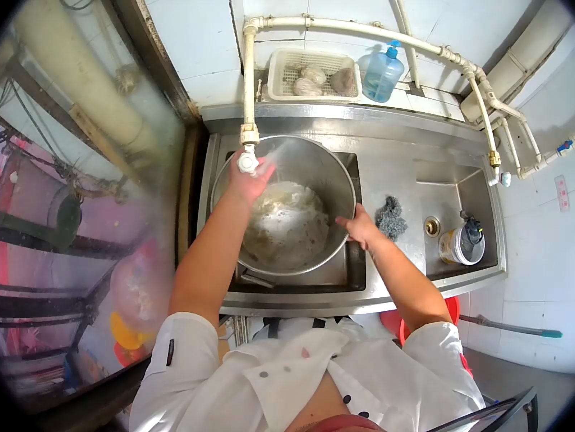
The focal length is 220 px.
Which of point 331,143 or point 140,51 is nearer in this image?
point 140,51

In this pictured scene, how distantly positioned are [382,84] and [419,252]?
64.3 centimetres

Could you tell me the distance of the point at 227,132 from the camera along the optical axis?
80.1 centimetres

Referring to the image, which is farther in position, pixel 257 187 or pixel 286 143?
pixel 286 143

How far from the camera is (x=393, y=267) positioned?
0.42 meters

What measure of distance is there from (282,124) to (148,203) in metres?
0.58

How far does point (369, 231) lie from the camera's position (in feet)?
1.61

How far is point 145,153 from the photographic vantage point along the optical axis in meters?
0.57

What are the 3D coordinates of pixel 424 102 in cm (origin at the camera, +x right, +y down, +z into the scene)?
(59.7, -48.9, 72.9)

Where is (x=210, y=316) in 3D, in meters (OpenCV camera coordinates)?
(-0.134, 0.177, 0.341)

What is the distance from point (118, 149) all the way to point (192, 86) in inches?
12.15

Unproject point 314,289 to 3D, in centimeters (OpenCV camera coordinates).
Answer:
(9.8, 27.5, 78.9)

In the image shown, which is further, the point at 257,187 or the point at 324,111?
the point at 324,111

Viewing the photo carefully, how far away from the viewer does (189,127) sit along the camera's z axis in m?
0.74

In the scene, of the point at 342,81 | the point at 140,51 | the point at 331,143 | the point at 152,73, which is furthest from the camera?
the point at 331,143

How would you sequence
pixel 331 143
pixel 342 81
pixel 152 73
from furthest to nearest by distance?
pixel 331 143 > pixel 342 81 > pixel 152 73

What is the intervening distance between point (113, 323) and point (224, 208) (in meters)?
1.40

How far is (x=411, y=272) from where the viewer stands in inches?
15.30

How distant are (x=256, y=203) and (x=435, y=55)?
1.03 metres

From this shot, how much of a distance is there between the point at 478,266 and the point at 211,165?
1480 mm

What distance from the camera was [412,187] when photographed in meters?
0.77

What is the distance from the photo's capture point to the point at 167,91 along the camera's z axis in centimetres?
53.4

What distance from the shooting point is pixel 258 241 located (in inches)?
37.48
